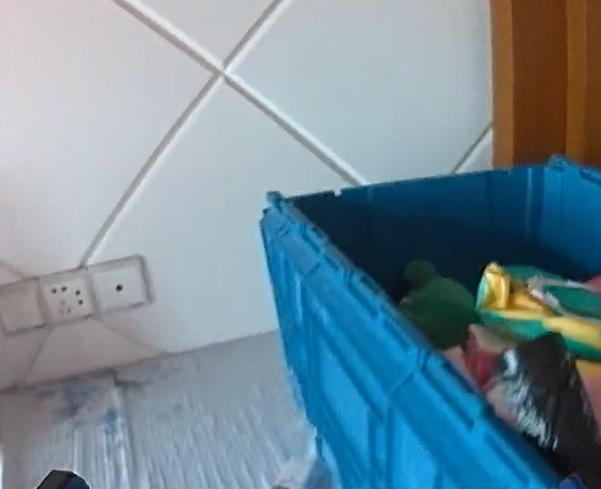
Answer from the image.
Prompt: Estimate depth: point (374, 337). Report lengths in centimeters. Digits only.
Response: 33.2

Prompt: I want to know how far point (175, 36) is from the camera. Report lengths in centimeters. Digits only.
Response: 71.3

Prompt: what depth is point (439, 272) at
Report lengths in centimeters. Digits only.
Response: 65.2

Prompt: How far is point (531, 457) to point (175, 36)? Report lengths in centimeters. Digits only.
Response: 68.3

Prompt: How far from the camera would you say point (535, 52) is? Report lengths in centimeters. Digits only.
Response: 75.9

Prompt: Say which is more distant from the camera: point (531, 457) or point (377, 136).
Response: point (377, 136)

